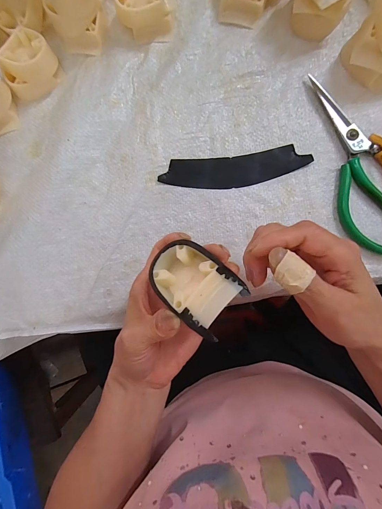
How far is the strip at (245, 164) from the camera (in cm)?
29.3
